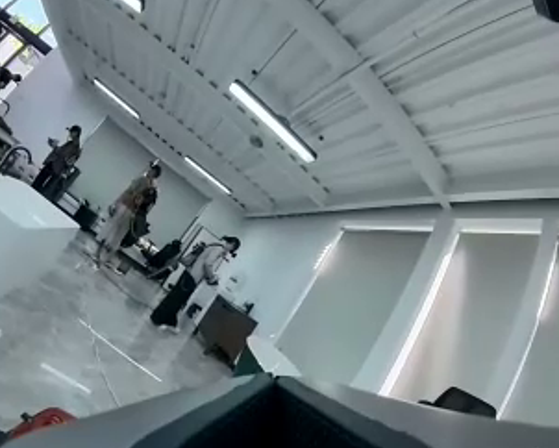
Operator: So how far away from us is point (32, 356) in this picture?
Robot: 1.10m
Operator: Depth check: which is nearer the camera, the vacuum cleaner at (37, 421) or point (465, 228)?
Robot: the vacuum cleaner at (37, 421)
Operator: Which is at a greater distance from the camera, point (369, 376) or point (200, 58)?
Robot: point (200, 58)
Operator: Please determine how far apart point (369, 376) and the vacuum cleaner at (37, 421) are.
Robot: 2.32m
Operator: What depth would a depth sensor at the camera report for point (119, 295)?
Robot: 3.37m
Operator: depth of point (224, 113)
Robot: 3.61m
